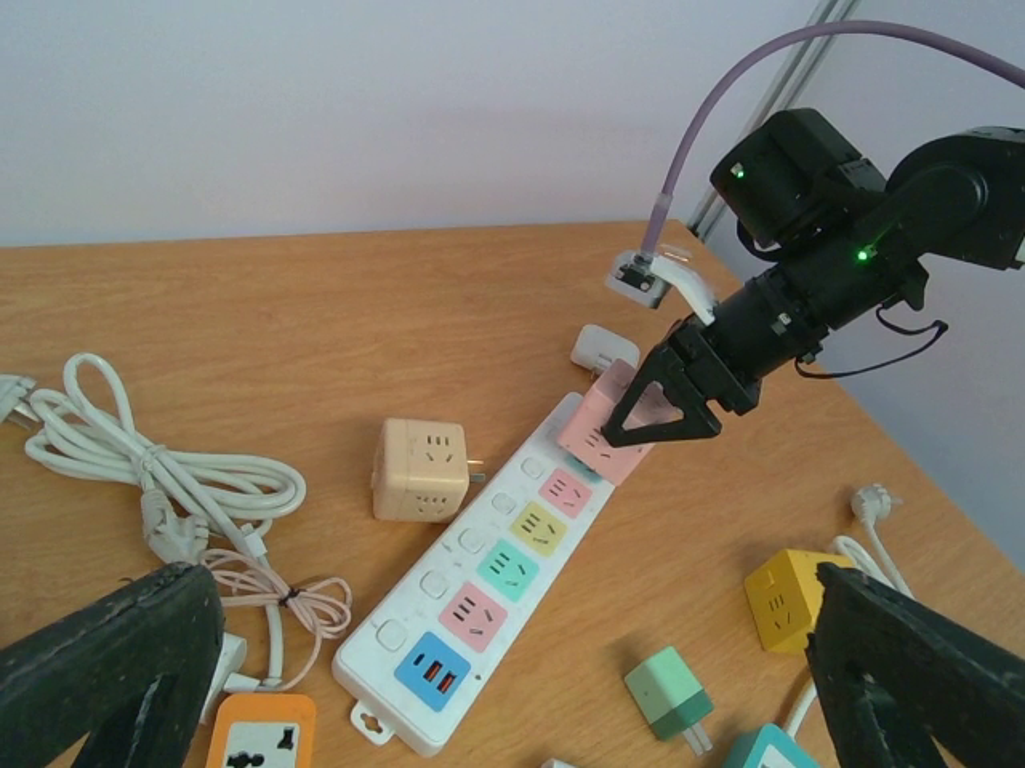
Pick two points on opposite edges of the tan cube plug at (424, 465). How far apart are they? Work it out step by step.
Actual size ≈ 7.0 cm
Endpoints: (424, 421), (424, 520)
Apparent size = 520 - 421 = 99 px
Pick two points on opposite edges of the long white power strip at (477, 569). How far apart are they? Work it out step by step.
Actual size ≈ 7.5 cm
Endpoints: (439, 539), (531, 612)
Apparent size = sqrt((531 - 439)^2 + (612 - 539)^2) = 117 px
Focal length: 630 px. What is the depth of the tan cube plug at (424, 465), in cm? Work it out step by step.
Depth = focal length * actual size / apparent size = 630 * 7.0 / 99 = 44.5 cm
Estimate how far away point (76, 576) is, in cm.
36.1
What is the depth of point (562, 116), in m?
0.68
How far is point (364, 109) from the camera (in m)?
0.57
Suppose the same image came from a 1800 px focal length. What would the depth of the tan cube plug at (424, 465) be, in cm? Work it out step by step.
Depth = focal length * actual size / apparent size = 1800 * 7.0 / 99 = 127.3 cm
